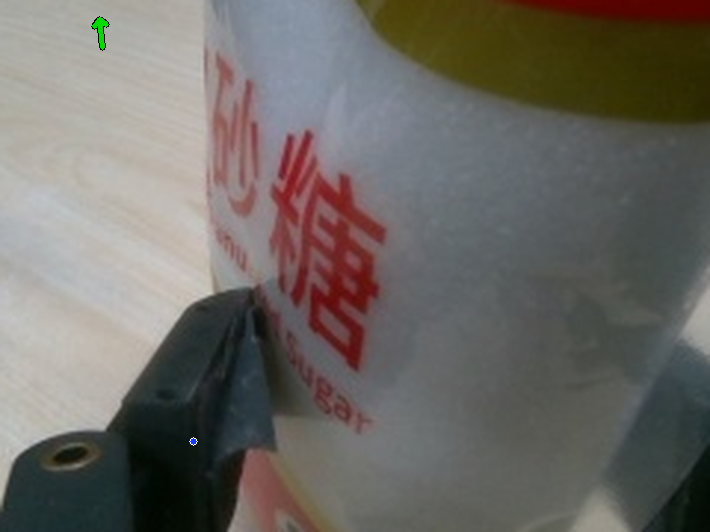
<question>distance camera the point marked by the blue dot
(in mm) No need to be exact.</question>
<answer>About 68 mm</answer>
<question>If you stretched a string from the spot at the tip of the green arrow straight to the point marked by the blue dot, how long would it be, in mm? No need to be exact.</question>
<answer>About 455 mm</answer>
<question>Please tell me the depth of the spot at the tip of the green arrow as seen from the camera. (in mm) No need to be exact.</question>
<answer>About 450 mm</answer>
